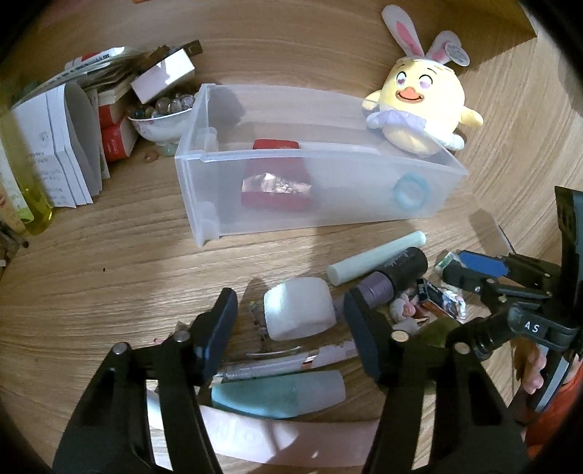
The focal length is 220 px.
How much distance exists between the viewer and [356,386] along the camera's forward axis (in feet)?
0.363

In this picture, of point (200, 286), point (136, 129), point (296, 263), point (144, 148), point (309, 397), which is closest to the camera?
point (309, 397)

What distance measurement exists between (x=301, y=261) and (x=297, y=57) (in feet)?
1.016

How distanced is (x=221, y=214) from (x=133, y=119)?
0.580ft

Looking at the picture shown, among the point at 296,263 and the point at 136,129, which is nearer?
the point at 296,263

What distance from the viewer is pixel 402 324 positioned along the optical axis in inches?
4.89

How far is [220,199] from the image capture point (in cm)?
13.2

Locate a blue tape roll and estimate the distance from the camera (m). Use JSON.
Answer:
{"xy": [410, 191], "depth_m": 0.175}

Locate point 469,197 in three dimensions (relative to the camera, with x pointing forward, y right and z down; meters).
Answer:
(0.291, 0.308, -0.066)

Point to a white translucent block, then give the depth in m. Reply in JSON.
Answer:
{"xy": [299, 314], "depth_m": 0.104}

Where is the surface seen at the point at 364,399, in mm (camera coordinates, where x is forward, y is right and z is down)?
(105, 45, 101)

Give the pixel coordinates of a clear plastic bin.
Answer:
[430,204]

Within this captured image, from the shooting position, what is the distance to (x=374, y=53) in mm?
279

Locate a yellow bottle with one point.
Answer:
(29, 182)

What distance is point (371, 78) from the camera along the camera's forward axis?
0.321m

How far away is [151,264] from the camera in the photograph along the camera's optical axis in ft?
0.465

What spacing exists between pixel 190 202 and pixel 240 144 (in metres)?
0.158

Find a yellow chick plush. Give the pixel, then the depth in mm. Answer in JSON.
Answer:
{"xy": [419, 112], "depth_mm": 253}

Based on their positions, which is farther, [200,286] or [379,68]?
[379,68]

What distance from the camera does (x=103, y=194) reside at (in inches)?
6.87

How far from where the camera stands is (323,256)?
171 millimetres

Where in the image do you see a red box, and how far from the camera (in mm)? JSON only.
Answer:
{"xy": [277, 193], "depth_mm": 142}

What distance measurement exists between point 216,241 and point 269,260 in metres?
0.044
